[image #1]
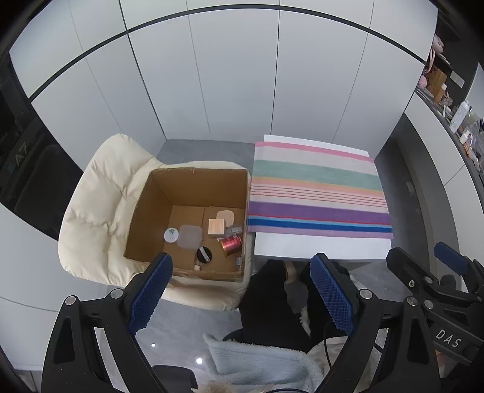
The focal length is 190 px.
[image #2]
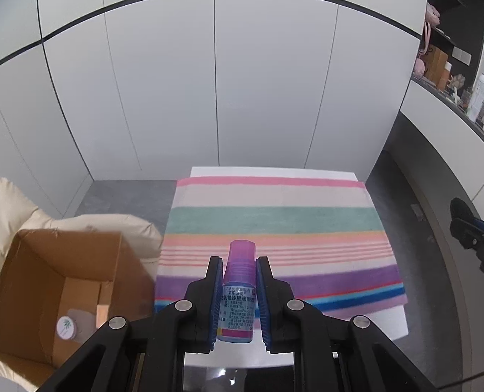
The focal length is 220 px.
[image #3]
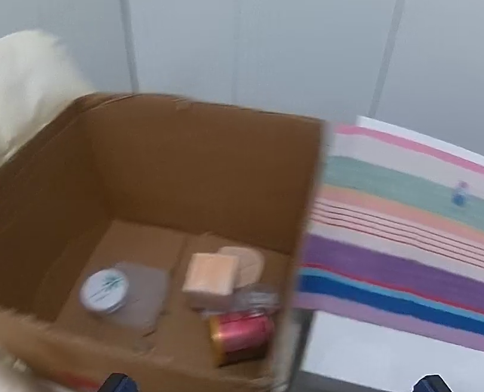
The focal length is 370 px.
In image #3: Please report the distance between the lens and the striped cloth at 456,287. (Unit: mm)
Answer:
415 millimetres
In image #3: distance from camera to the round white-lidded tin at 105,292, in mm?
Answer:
396 millimetres
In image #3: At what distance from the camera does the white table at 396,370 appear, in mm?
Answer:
337 millimetres
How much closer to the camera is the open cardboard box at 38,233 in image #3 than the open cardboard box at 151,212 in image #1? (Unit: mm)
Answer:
151 millimetres
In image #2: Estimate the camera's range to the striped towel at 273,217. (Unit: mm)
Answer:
540 millimetres
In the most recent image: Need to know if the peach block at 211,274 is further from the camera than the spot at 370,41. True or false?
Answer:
False
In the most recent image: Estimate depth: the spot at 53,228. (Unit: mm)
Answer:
410 millimetres
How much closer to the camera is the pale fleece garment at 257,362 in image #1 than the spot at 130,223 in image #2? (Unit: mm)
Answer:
120 millimetres
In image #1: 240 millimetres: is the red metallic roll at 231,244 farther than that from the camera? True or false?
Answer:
True
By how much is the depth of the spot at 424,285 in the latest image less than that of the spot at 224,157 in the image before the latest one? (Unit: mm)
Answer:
717 millimetres
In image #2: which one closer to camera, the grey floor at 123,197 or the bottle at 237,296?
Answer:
The bottle
